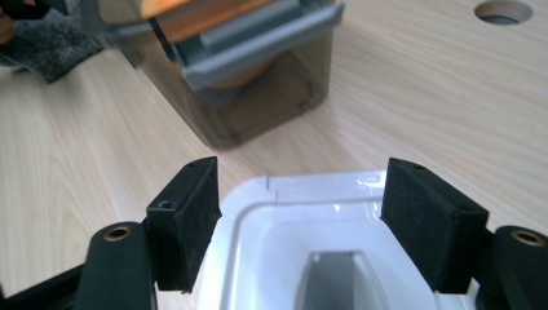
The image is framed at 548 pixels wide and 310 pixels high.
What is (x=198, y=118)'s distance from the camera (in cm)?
20.4

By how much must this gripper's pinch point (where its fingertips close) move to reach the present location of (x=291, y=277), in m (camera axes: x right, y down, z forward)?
(0.001, 0.065, 0.053)

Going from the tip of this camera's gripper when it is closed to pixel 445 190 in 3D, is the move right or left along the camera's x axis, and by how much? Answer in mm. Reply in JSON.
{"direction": "right", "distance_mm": 38}

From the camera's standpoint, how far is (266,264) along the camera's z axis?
0.172 meters

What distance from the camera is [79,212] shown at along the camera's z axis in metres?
0.239

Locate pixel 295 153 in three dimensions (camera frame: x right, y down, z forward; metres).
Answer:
(0.018, -0.001, 0.232)

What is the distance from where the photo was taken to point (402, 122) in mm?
229

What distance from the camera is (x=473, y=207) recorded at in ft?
0.223

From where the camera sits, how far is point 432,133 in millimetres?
218

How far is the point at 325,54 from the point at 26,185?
30.3 cm

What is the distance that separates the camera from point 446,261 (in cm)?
7.0

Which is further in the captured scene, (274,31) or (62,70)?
(62,70)

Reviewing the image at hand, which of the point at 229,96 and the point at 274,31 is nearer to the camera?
the point at 274,31

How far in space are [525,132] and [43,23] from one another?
0.543 metres

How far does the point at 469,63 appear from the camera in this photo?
25.3cm

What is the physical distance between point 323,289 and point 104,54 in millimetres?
416

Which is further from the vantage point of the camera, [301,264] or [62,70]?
[62,70]

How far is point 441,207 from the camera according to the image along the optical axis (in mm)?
71

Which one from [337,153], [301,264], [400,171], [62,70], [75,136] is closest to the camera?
[400,171]

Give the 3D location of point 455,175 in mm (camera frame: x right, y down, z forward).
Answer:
(127, 14, 195)

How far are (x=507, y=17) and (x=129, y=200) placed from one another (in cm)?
40.8

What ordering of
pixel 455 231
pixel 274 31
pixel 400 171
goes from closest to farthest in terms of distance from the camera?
1. pixel 455 231
2. pixel 400 171
3. pixel 274 31

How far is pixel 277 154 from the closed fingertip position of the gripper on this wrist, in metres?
0.122

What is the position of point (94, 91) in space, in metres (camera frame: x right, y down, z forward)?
(-0.220, -0.079, 0.343)

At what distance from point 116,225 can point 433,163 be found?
0.674 feet

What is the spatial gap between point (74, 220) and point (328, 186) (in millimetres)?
213

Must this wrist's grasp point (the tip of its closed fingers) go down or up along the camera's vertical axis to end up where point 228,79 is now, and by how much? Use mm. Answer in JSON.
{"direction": "up", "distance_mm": 56}
